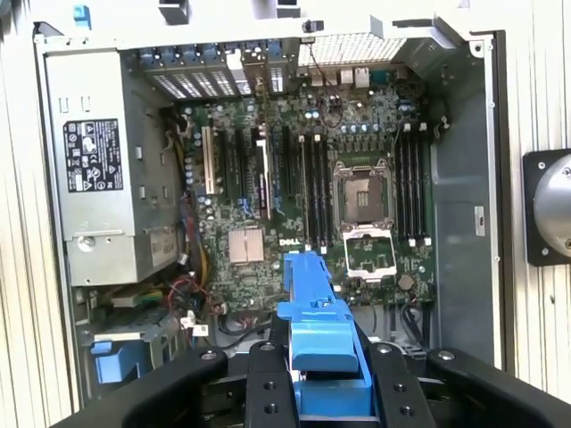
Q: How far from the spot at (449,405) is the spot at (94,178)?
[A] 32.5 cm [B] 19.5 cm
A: [A] 32.5 cm
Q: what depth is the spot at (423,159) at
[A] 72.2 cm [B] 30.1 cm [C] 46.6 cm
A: [C] 46.6 cm
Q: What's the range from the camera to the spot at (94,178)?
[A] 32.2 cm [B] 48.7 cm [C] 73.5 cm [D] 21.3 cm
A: [A] 32.2 cm
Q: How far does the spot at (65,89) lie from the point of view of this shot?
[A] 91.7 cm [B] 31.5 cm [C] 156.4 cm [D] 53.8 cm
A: [B] 31.5 cm
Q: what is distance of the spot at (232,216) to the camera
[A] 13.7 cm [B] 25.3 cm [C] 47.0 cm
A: [C] 47.0 cm
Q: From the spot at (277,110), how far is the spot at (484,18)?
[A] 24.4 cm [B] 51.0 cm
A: [A] 24.4 cm
